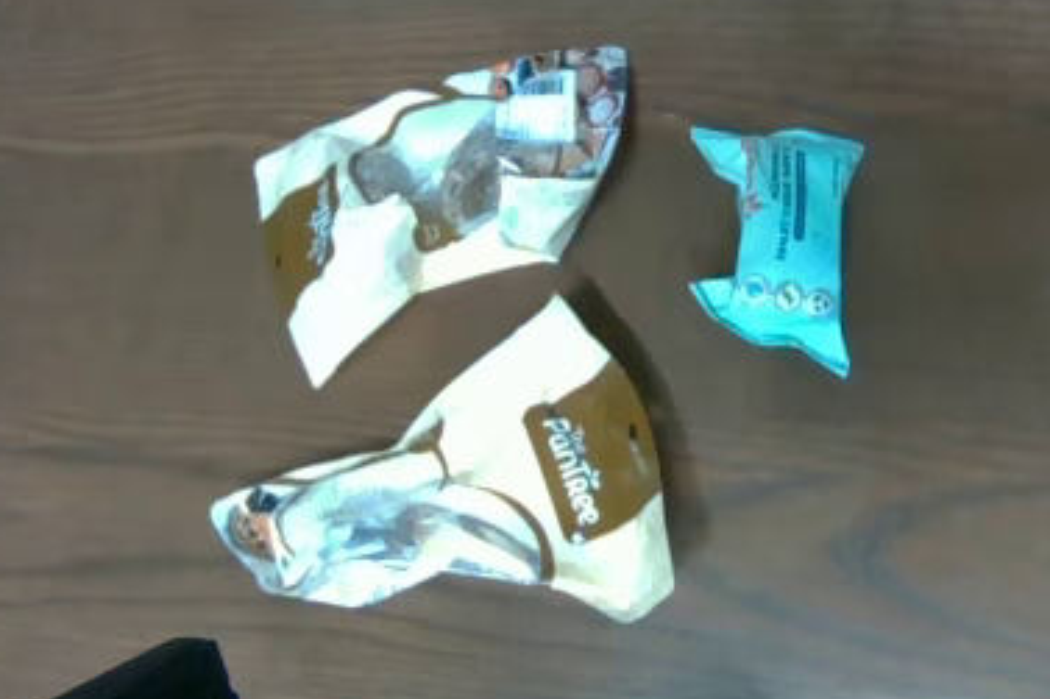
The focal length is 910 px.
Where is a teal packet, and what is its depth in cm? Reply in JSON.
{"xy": [778, 302], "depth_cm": 40.4}
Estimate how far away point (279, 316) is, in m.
0.502
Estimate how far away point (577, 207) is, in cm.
44.4
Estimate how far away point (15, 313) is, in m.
0.538
